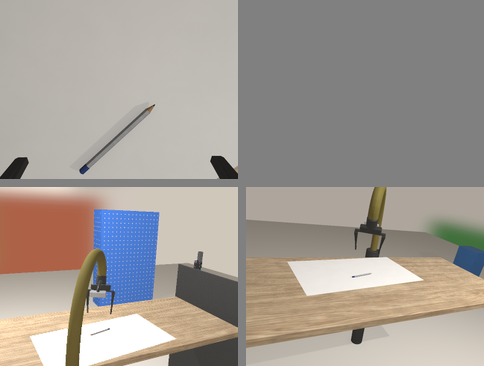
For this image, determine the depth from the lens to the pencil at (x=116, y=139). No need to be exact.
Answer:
214 mm
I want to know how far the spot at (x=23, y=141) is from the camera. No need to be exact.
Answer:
221 mm
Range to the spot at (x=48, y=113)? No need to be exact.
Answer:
217 mm
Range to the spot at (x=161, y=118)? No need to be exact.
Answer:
218 mm
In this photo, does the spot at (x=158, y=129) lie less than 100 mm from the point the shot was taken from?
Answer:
no
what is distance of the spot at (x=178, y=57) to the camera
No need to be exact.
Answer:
210 mm
